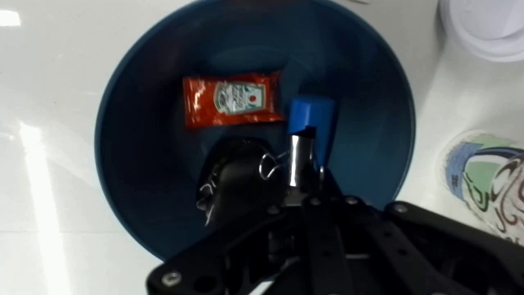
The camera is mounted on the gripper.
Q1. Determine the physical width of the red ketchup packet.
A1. approximately 3.1 centimetres

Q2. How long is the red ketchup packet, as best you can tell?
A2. approximately 5.9 centimetres

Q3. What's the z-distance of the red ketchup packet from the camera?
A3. approximately 19.2 centimetres

